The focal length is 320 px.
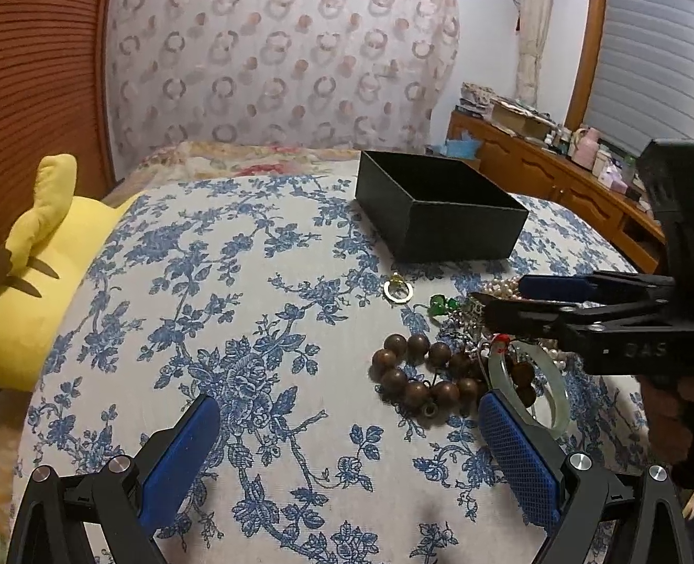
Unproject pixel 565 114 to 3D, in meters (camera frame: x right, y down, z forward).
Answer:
(1.393, -1.114, 1.513)

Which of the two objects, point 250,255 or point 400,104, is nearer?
point 250,255

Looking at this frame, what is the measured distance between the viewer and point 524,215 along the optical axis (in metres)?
0.260

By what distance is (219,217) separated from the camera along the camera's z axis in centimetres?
29.2

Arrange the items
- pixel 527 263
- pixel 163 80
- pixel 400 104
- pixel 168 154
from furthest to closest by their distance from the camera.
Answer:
pixel 400 104 > pixel 163 80 > pixel 168 154 > pixel 527 263

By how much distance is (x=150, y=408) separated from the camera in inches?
5.39

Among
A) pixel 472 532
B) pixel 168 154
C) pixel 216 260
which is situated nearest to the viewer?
pixel 472 532

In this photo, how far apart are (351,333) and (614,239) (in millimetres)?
1443

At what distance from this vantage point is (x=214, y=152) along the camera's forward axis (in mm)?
1222

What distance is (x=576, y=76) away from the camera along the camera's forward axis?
1.336 m

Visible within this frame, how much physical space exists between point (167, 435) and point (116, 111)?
2.331 metres

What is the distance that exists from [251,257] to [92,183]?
1.073 m

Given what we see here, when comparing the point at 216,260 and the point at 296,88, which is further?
the point at 296,88

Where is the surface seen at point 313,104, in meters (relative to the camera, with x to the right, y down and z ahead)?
(-0.219, -1.163, 1.876)

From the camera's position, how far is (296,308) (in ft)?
0.686

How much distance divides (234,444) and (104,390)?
87mm

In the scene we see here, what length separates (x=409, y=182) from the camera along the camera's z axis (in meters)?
0.350

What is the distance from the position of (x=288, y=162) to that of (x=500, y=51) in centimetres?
193.8

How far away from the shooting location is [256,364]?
171mm

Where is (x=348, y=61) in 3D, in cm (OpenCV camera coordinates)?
(0.3, -143.0, 172.9)

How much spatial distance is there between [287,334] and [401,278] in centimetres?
9.6

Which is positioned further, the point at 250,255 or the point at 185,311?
the point at 250,255

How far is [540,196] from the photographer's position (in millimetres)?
1437
